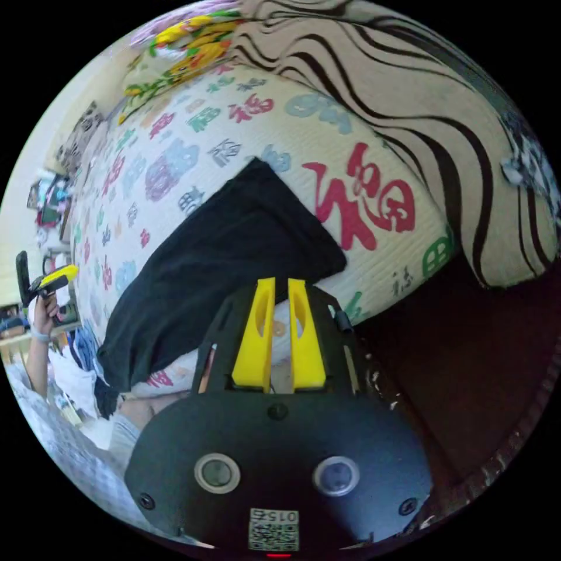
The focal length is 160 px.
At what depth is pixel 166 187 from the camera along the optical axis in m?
0.279

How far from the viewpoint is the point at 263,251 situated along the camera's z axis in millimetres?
241

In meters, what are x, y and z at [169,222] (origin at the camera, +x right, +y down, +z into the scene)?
(-0.228, -0.127, 0.282)

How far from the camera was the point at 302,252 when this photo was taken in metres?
0.231

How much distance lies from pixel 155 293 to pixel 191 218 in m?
0.174

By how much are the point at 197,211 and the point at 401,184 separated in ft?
1.157

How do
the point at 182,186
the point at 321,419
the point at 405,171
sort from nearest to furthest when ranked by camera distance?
1. the point at 321,419
2. the point at 405,171
3. the point at 182,186

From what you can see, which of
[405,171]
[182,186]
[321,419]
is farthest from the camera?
[182,186]

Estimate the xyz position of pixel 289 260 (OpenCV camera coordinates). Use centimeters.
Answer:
(1.5, -3.4, 23.7)

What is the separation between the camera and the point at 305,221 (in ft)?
0.748

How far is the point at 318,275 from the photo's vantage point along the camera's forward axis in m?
0.230

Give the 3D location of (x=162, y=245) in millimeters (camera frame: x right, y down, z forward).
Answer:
(-232, -76, 275)

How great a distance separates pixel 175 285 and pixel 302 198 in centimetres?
27.4

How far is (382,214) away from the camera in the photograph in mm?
206

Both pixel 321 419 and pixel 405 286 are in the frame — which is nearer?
pixel 321 419

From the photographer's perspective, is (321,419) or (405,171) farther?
(405,171)

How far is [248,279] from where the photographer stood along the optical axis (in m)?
0.250

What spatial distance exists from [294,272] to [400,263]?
0.168m

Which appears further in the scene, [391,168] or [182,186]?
[182,186]

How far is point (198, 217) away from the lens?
0.837 feet

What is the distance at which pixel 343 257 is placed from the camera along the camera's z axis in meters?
0.221

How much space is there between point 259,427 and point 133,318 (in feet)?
1.461

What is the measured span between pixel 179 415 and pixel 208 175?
349mm
